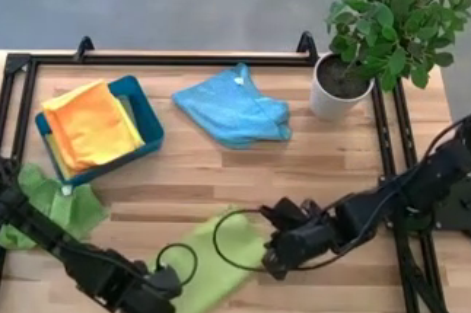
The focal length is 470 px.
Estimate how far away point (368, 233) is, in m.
0.759
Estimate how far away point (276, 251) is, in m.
0.869
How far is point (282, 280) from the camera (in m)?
0.864
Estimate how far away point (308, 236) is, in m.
0.758
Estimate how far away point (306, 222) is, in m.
0.874
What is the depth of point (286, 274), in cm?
86.4
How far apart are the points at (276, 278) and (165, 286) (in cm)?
20.8
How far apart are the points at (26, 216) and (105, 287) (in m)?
0.172
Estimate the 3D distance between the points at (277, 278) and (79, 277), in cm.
37.1
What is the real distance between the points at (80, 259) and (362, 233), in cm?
45.0
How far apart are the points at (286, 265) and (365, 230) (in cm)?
18.2
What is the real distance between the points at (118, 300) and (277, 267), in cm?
30.0
